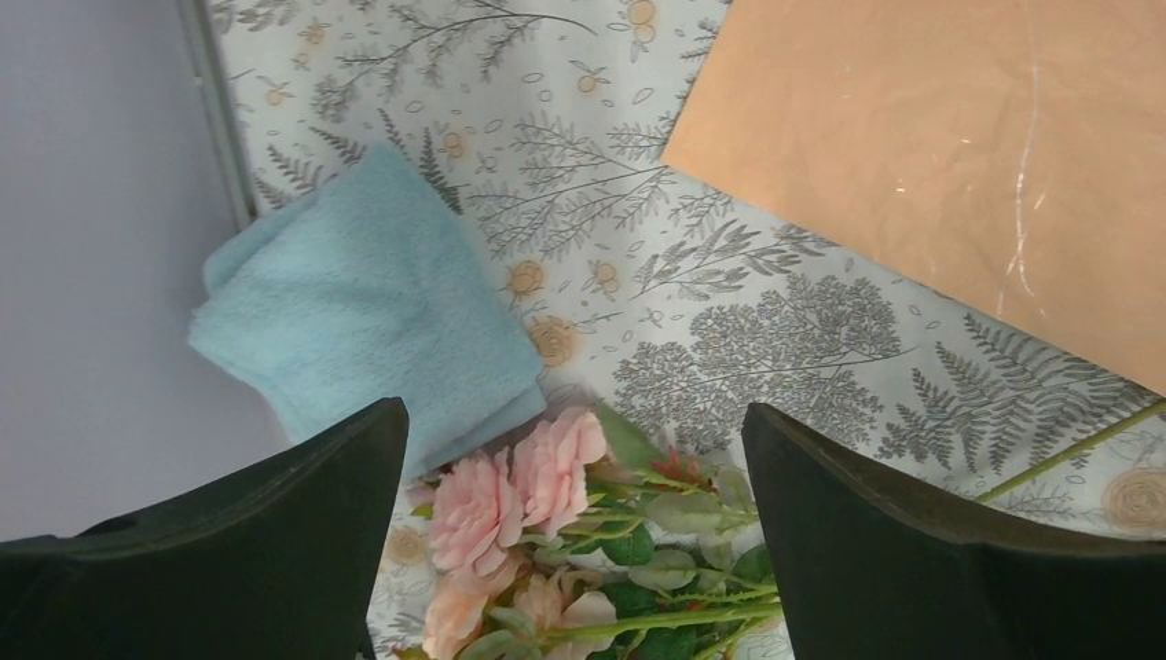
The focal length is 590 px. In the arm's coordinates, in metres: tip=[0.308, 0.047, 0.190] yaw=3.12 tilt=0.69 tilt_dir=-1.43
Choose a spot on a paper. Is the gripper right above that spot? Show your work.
Paper: pixel (941, 129)
Where the gripper would land: (625, 306)
Error right in the image: about 0.151 m
Error up in the image: about 0.090 m
Image right, in the arm's axes = (cos(yaw), sin(yaw)) = (cos(3.12), sin(3.12)) = (-1.000, 0.022)
Image up, in the arm's axes = (-sin(yaw), cos(yaw)) = (-0.022, -1.000)
Move = error right * image right + error up * image up = 0.151 * (-1.000, 0.022) + 0.090 * (-0.022, -1.000) = (-0.153, -0.087) m
New position = tip + move = (0.308, 0.047) + (-0.153, -0.087) = (0.155, -0.040) m
Length of the move = sqrt((-0.153)^2 + (-0.087)^2) = 0.176 m
Lined up (within 0.02 m)? 0.176 >= 0.02, so no
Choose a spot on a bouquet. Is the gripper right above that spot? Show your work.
Bouquet: pixel (568, 501)
Where the gripper would land: (625, 306)
Error right in the image: about -0.024 m
Error up in the image: about -0.094 m
Image right, in the arm's axes = (cos(yaw), sin(yaw)) = (cos(3.12), sin(3.12)) = (-1.000, 0.022)
Image up, in the arm's axes = (-sin(yaw), cos(yaw)) = (-0.022, -1.000)
Move = error right * image right + error up * image up = -0.024 * (-1.000, 0.022) + (-0.094) * (-0.022, -1.000) = (0.026, 0.093) m
New position = tip + move = (0.308, 0.047) + (0.026, 0.093) = (0.334, 0.140) m
Length of the move = sqrt(0.026^2 + 0.093^2) = 0.097 m
Lined up (within 0.02 m)? 0.097 >= 0.02, so no
